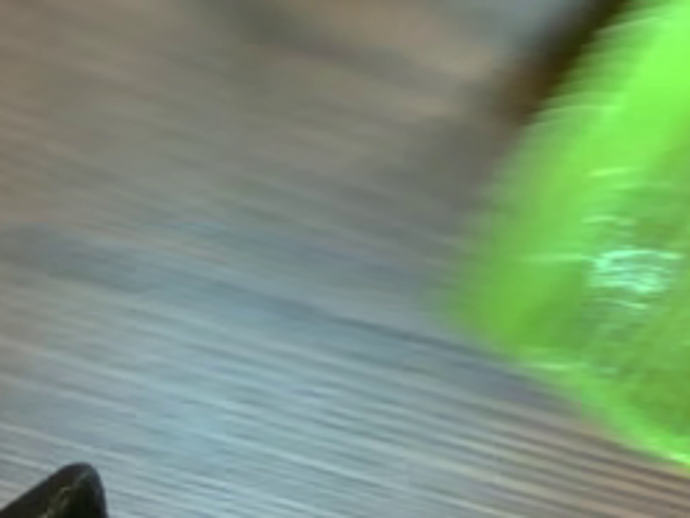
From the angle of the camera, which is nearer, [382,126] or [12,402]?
[382,126]

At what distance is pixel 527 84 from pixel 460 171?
23mm

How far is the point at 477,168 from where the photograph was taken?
0.189m

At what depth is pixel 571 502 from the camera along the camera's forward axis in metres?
0.222

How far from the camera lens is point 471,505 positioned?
224 millimetres

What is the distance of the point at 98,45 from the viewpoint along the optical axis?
0.184 metres

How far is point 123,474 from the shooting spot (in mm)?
226

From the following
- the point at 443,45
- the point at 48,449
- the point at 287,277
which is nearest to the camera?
the point at 443,45

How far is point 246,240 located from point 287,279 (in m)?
0.013

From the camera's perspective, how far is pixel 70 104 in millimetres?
189

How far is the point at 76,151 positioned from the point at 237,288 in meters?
0.045

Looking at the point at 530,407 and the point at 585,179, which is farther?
the point at 530,407

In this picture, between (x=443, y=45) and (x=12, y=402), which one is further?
(x=12, y=402)

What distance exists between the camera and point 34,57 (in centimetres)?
18.6

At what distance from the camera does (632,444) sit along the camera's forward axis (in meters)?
0.214

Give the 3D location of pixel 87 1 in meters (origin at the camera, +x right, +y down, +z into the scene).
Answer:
(-0.051, -0.052, 0.180)

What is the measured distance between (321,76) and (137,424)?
0.312 ft

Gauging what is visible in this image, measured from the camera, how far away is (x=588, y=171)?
187 millimetres

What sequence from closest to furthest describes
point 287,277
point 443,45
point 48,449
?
point 443,45 < point 287,277 < point 48,449

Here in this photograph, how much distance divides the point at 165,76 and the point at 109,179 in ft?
0.086

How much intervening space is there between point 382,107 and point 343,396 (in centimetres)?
7.0

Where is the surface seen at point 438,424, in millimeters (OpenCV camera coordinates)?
(22, 38, 215)

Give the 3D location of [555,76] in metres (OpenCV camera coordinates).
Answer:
(0.043, -0.037, 0.180)
